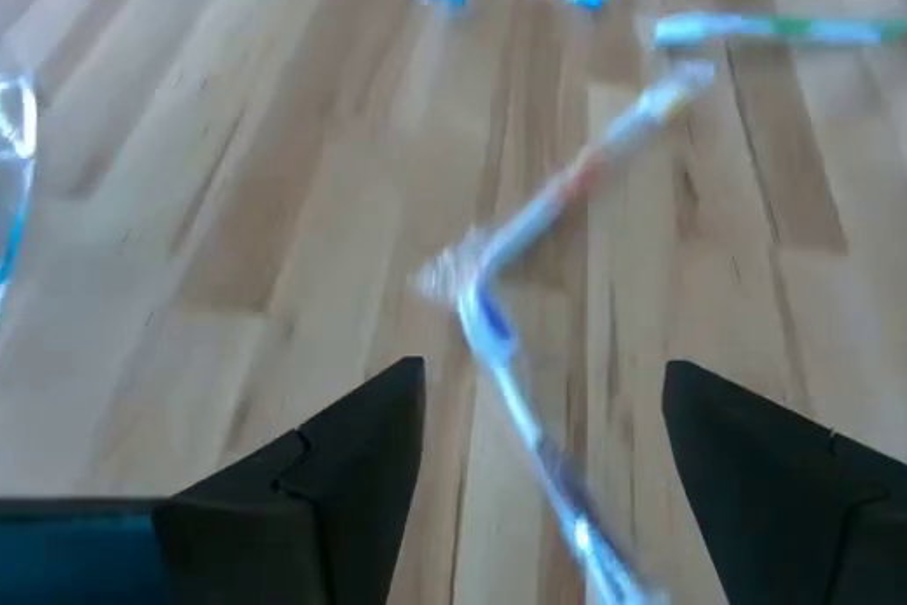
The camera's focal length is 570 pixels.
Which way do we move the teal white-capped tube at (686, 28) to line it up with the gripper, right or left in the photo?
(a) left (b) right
(a)

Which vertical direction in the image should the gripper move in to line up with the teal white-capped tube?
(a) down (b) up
(b)

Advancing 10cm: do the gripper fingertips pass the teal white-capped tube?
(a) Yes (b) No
(b)

